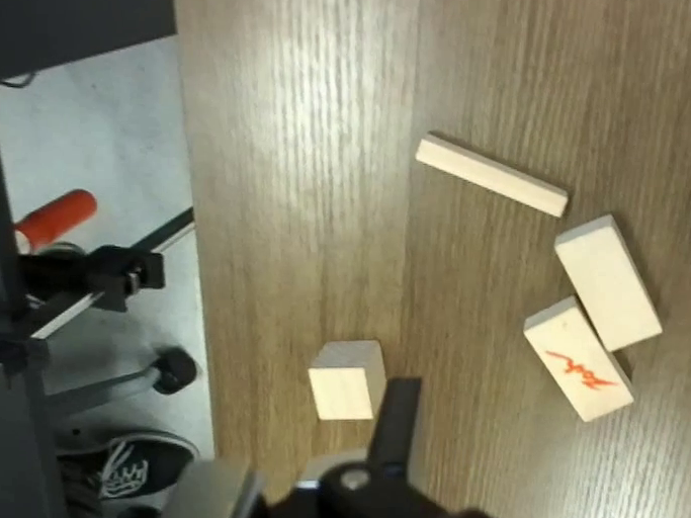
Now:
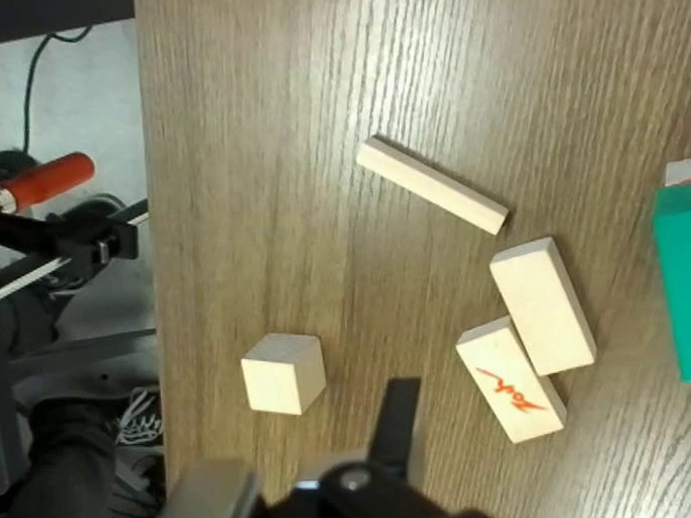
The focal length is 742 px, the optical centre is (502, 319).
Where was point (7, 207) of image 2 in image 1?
[23, 248]
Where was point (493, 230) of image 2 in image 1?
[556, 212]
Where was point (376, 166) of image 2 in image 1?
[436, 161]
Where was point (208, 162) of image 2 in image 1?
[259, 176]
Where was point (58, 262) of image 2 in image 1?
[91, 297]
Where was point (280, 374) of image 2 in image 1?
[349, 379]
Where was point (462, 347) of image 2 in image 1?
[530, 332]
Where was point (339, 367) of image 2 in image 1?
[400, 368]
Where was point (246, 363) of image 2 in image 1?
[313, 373]
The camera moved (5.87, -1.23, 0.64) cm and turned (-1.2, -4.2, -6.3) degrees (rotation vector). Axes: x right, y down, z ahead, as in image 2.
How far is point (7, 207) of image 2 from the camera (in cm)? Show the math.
Match in image 1: (23, 248)
Lens distortion: small
Without the rotation = (23, 248) rotated by (1.2, 4.2, 6.3) degrees = (106, 188)
Parallax in x = 106 - 7 = 99 px
Pixels from centre = 106 - 502 = -396 px
Depth = (focal length * move right - pixels from centre * move ahead) / parallax = (742 * 5.87 - (-396) * 0.64) / 99 = (4355.54 - (-253.44)) / 99 = 4608.98 / 99 = 46.6 cm
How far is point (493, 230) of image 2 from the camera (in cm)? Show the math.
Match in image 1: (556, 212)
Lens distortion: small
Without the rotation = (556, 212) rotated by (1.2, 4.2, 6.3) degrees = (624, 205)
Parallax in x = 624 - 493 = 131 px
Pixels from centre = 624 - 502 = 122 px
Depth = (focal length * move right - pixels from centre * move ahead) / parallax = (742 * 5.87 - 122 * 0.64) / 131 = (4355.54 - 78.08) / 131 = 4277.46 / 131 = 32.7 cm
